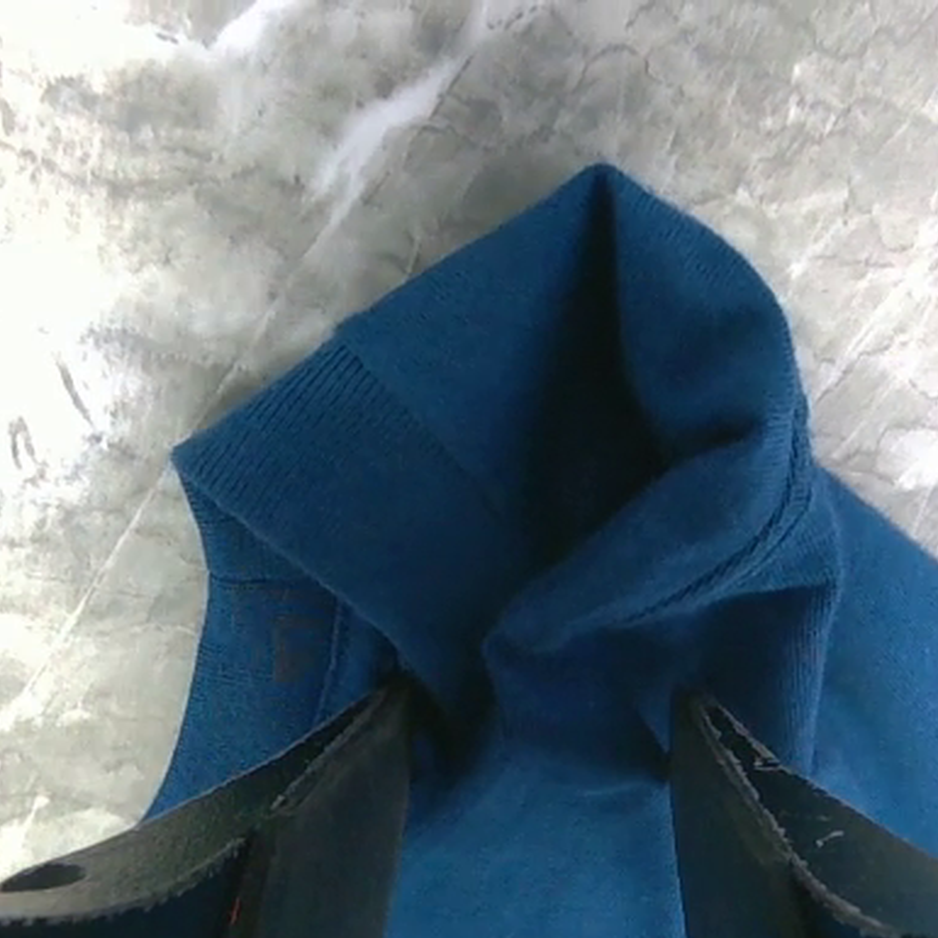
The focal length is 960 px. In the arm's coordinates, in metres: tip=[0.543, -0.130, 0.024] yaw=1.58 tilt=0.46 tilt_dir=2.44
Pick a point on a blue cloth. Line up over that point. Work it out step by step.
Blue cloth: at (537, 488)
Going straight down, the gripper lands at: (536, 704)
Gap right in the image ≈ 0.001 m
Gap up in the image ≈ 0.036 m
Image right, in the arm's axes = (cos(yaw), sin(yaw)) = (cos(1.58), sin(1.58)) = (-0.009, 1.000)
Image up, in the arm's axes = (-sin(yaw), cos(yaw)) = (-1.000, -0.009)
Move = gap right × image right + gap up × image up = 0.001 × (-0.009, 1.000) + 0.036 × (-1.000, -0.009) = (-0.036, 0.001) m
Goal = tip + move = (0.543, -0.130) + (-0.036, 0.001) = (0.507, -0.129) m
Distance to move = √((-0.036)² + 0.001²) = 0.036 m
Lined up to begin with (within 0.02 m)? 0.036 ≥ 0.02, so no
